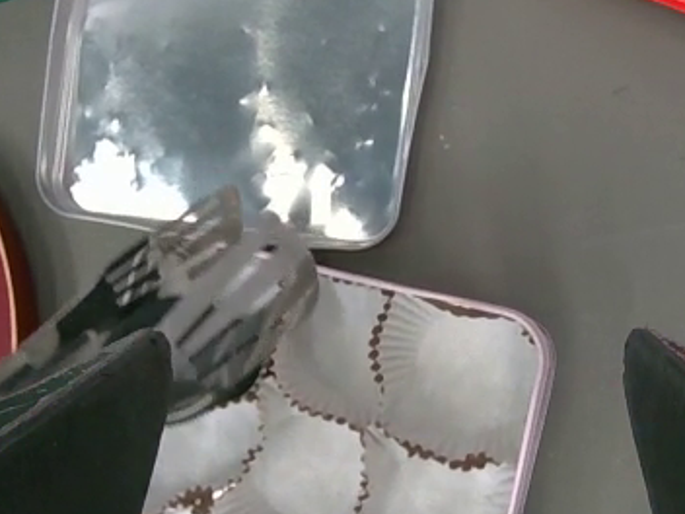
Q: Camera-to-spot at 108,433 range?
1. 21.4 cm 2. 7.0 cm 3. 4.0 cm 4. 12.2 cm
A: 4
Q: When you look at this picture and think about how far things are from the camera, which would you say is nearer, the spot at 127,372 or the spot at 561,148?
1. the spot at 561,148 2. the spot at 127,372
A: 2
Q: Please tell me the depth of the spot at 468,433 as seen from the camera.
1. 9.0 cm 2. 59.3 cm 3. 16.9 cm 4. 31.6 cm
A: 4
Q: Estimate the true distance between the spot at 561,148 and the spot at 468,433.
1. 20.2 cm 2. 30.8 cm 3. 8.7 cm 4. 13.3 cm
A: 4
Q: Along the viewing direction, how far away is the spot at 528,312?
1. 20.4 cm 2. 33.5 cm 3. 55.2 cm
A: 2
